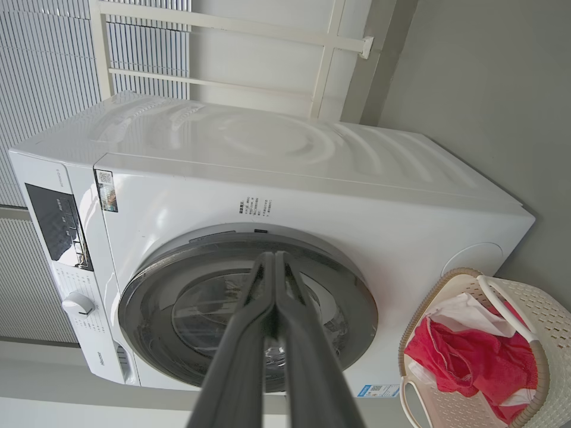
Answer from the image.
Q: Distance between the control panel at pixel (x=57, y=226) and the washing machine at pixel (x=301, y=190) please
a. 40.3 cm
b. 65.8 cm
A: a.
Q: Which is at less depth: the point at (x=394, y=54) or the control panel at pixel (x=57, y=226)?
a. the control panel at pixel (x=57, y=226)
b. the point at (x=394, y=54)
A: a.
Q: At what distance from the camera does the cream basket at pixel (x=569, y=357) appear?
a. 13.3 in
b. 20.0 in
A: a.
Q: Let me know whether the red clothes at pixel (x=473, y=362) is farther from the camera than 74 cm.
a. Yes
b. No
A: b.
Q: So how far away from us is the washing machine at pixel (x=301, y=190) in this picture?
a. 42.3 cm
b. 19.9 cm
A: a.
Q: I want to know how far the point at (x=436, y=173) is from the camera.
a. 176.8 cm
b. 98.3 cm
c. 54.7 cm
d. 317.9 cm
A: c.
